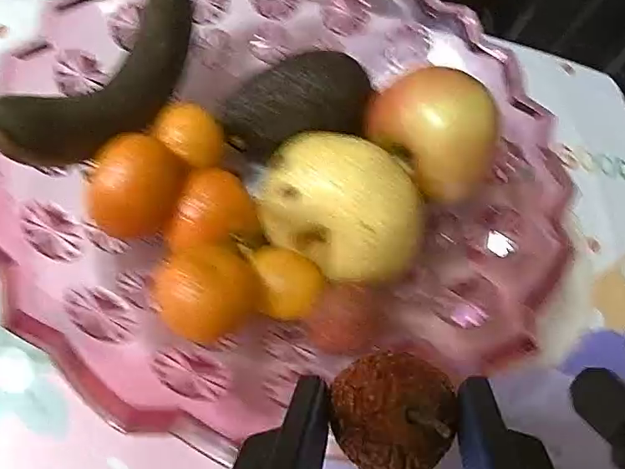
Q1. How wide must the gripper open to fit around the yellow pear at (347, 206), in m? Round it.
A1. ~0.07 m.

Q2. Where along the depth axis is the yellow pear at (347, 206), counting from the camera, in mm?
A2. ~201 mm.

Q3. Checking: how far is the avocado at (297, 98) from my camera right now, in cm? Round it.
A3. ~23 cm.

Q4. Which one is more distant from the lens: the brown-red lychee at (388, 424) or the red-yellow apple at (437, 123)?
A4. The red-yellow apple.

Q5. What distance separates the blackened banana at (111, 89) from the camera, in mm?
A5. ~203 mm.

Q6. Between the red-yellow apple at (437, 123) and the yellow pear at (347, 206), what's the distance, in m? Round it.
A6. ~0.06 m.

